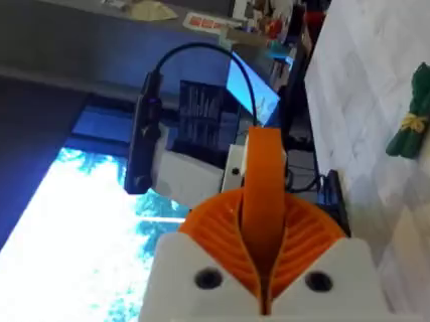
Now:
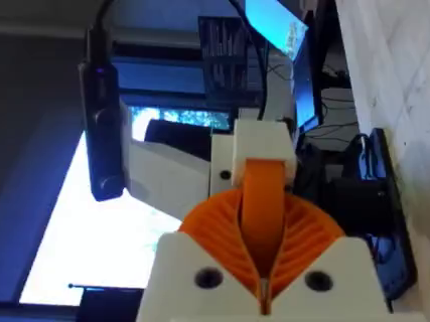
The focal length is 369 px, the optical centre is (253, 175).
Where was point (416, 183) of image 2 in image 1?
[359, 203]
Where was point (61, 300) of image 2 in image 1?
out of view
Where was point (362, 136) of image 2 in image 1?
[321, 176]
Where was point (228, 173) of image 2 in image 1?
[237, 170]
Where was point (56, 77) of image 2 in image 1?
[30, 118]
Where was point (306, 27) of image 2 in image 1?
[279, 98]
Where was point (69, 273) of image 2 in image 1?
[10, 317]
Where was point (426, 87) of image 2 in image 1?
[367, 138]
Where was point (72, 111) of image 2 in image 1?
[40, 151]
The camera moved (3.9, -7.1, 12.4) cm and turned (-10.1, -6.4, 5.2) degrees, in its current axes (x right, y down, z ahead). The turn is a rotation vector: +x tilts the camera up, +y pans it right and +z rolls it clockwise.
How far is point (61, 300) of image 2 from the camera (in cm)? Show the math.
Same point in image 1: out of view, so can't triangulate
Estimated depth: about 225.9 cm
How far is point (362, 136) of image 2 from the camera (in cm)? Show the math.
Same point in image 1: (321, 176)
Lens distortion: small
Without the rotation = (321, 176) rotated by (10.1, 6.4, -5.2) degrees = (363, 101)
Shift in y = 101 - 136 = -35 px
Pixels from centre = 101 - 175 = -74 px
Depth = (focal length * move down - pixels from centre * move ahead) / shift = (369 * (-7.1) - (-74) * 12.4) / (-35) = (-2619.9 - (-917.6)) / (-35) = -1702.3 / (-35) = 48.6 cm
